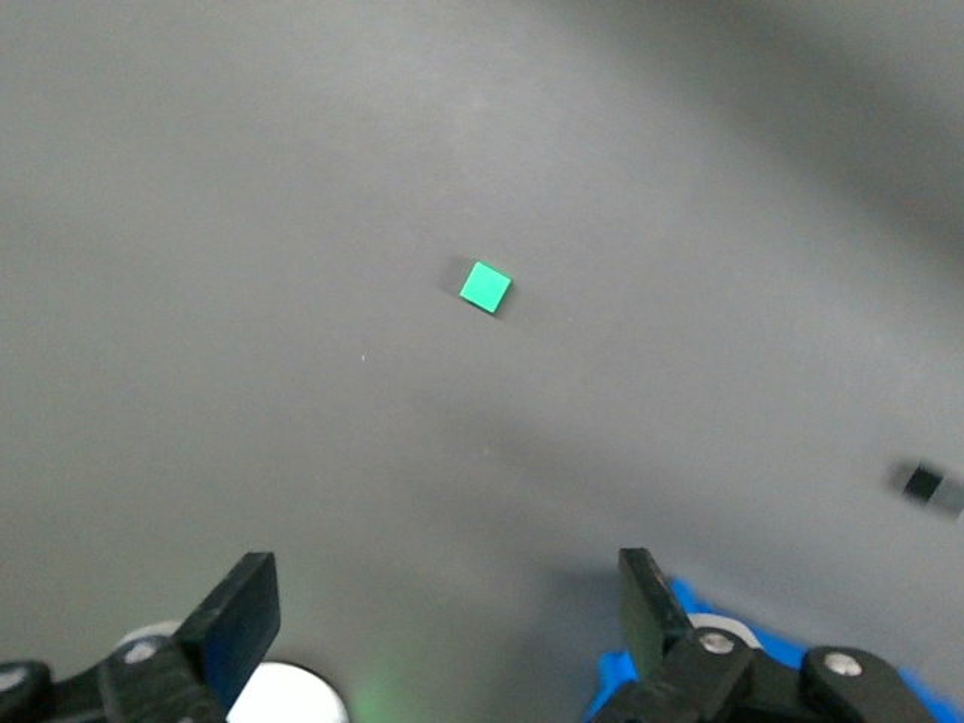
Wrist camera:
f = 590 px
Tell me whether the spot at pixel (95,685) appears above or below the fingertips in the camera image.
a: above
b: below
b

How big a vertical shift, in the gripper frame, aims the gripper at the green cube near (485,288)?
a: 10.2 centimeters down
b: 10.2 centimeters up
b

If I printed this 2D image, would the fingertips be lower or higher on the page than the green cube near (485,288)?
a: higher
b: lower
b

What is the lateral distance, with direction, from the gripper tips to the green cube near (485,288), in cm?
0.9 centimeters to the right

